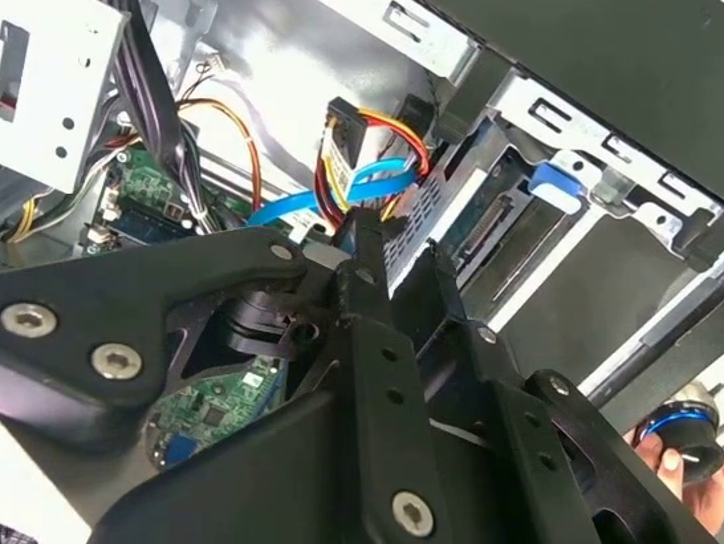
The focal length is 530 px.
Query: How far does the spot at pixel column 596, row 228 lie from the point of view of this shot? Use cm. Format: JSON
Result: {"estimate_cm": 26.7}
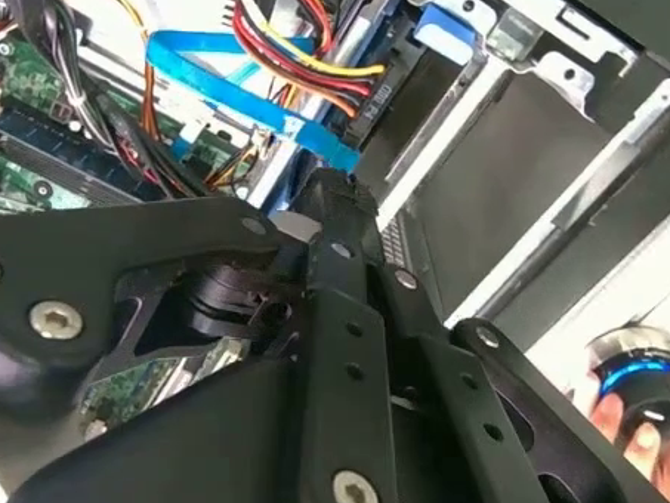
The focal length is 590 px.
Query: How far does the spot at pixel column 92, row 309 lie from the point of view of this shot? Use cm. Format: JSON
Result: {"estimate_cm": 7.3}
